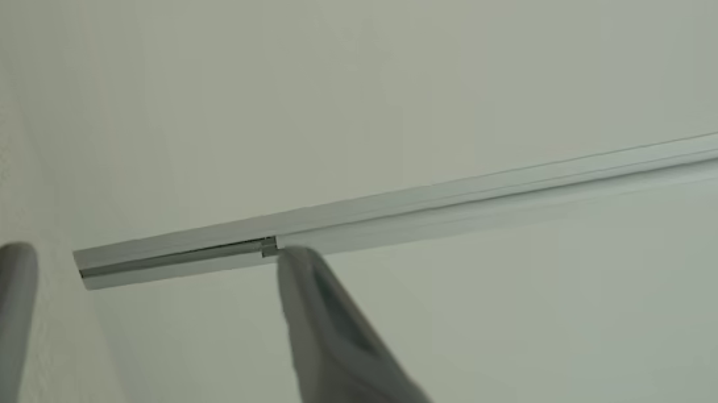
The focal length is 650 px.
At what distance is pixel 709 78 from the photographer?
2.495 feet

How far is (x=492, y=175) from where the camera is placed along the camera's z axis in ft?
2.512

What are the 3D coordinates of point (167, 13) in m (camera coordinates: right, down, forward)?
(-0.187, -0.189, 0.626)

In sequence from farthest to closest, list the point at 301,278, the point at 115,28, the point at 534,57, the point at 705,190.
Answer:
the point at 705,190 > the point at 534,57 > the point at 115,28 > the point at 301,278

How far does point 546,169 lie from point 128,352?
1.767 feet

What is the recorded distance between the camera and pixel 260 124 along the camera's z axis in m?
0.691

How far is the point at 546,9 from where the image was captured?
0.697 m

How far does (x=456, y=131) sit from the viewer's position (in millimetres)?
736

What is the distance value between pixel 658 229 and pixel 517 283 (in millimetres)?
160

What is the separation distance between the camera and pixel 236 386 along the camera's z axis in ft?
2.748

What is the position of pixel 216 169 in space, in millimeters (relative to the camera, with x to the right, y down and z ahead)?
(-154, -36, 704)

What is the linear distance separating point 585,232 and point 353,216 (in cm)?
26.2

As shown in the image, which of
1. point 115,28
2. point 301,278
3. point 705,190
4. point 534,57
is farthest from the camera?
point 705,190

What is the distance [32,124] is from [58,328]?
0.383 m

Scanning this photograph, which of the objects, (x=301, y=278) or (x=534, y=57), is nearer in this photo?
(x=301, y=278)

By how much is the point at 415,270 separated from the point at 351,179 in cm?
14.5

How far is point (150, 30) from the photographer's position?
0.629m

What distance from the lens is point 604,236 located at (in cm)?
82.5

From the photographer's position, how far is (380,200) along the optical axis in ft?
2.481

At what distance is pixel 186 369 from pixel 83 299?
44.3 cm

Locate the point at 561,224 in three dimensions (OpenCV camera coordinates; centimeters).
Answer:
(22.0, 2.7, 81.1)

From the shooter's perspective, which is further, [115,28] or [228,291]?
[228,291]
